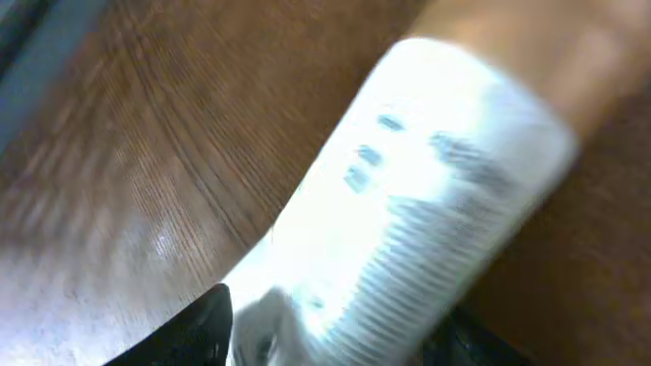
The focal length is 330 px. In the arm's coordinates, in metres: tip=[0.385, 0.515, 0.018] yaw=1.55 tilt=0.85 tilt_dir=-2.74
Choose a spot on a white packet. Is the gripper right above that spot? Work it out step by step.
White packet: pixel (407, 193)
Spot straight below the gripper: (321, 302)
Error right in the picture ~ 0.032 m
Error up in the picture ~ 0.021 m
Picture right, in the arm's axes = (cos(yaw), sin(yaw)) = (cos(1.55), sin(1.55)) = (0.021, 1.000)
Picture up, in the arm's axes = (-sin(yaw), cos(yaw)) = (-1.000, 0.021)
Move = error right * picture right + error up * picture up = 0.032 * (0.021, 1.000) + 0.021 * (-1.000, 0.021) = (-0.020, 0.032) m
Target = tip + move = (0.385, 0.515) + (-0.020, 0.032) = (0.365, 0.547) m
Length of the move = sqrt((-0.020)**2 + 0.032**2) = 0.038 m
Lined up (within 0.02 m)? 0.038 >= 0.02, so no
